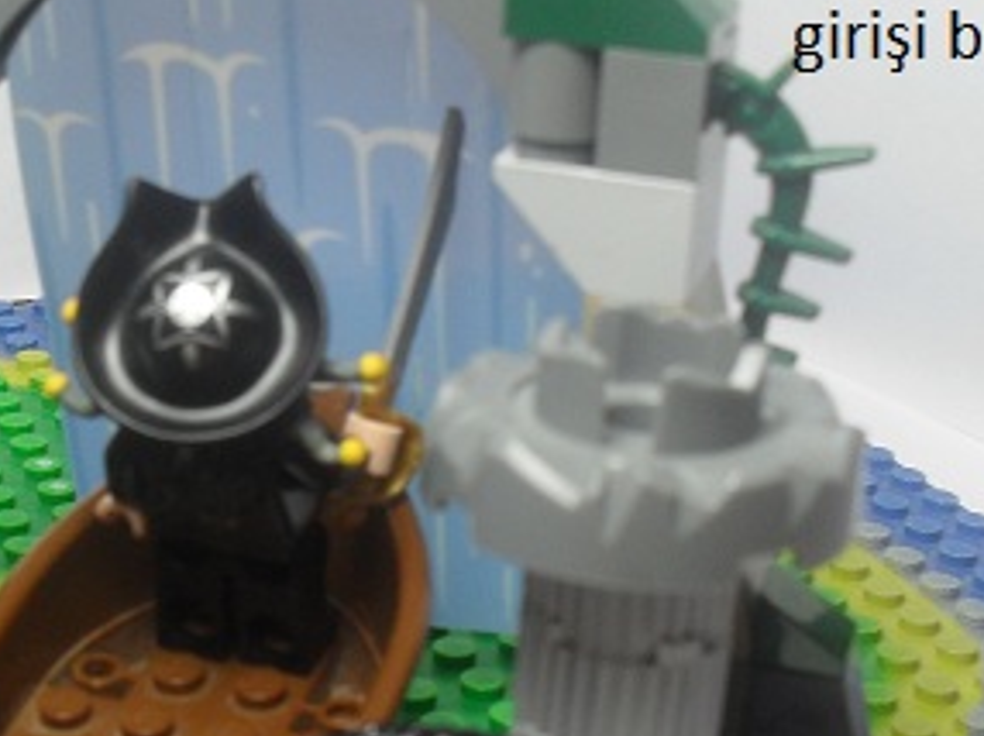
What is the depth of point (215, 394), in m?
0.195
